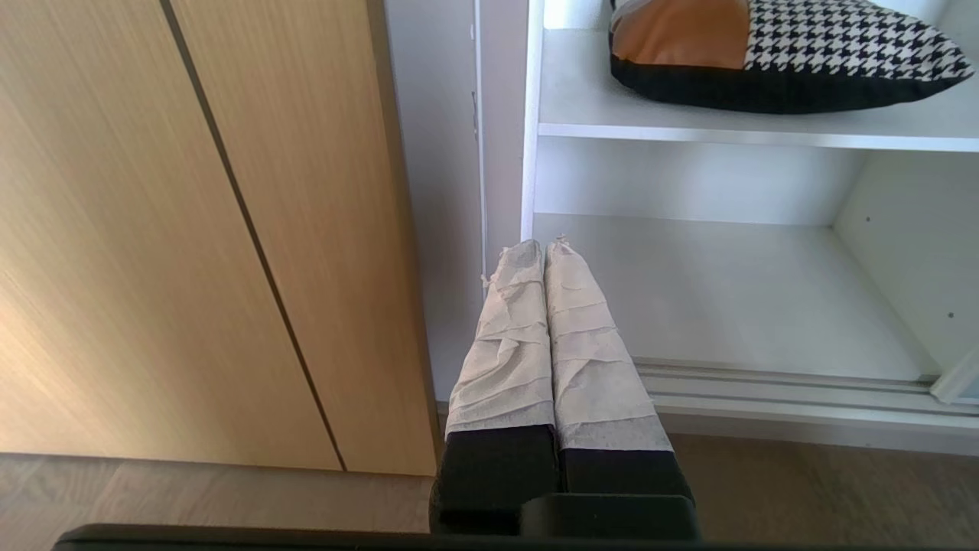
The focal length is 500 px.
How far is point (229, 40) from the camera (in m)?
0.354
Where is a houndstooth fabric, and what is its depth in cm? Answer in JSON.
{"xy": [827, 37], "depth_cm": 61.0}
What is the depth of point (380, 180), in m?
0.425
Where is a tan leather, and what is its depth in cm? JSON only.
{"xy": [678, 31], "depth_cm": 62.5}
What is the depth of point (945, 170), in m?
0.850
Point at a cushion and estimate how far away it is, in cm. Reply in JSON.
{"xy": [759, 56], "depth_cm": 61.9}
